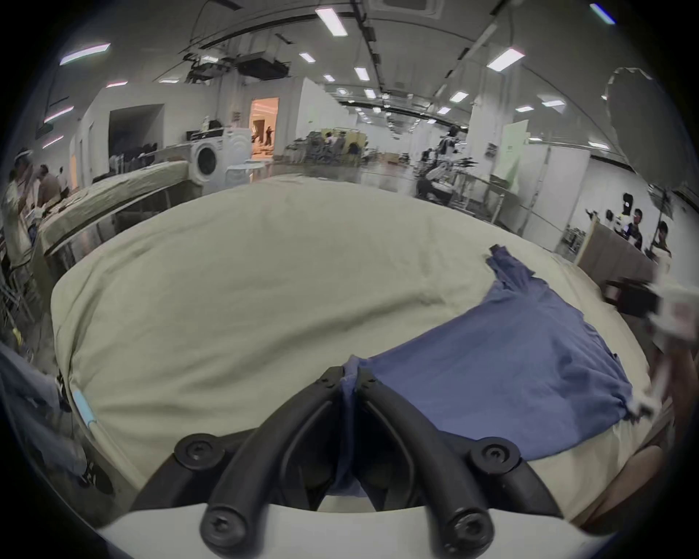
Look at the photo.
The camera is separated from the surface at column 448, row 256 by 41.5 centimetres.
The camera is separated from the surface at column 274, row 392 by 14.2 centimetres.
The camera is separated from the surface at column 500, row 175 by 299.0 centimetres.
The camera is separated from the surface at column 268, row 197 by 59.3 centimetres.
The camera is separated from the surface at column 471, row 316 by 24.0 centimetres.
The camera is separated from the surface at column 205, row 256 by 27.7 centimetres.
